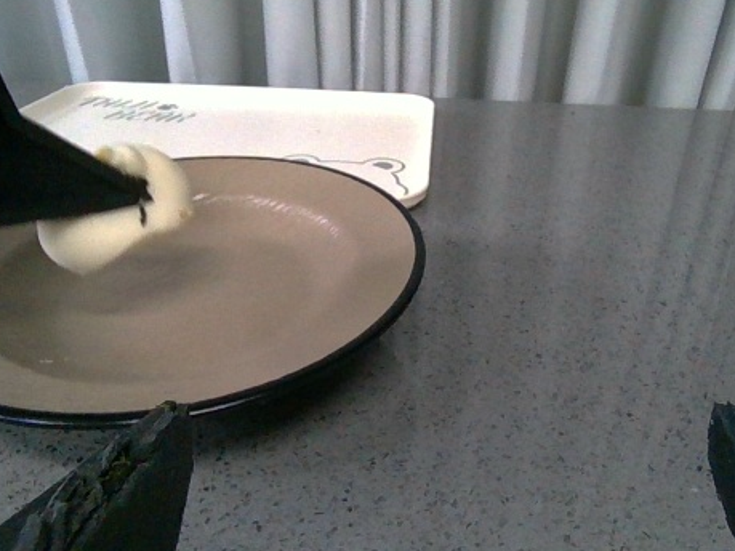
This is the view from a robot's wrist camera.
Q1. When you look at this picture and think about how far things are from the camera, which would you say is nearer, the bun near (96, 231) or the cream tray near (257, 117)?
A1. The bun

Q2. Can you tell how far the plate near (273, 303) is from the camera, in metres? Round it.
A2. ~0.31 metres

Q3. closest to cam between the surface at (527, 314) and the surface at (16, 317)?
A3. The surface at (16, 317)

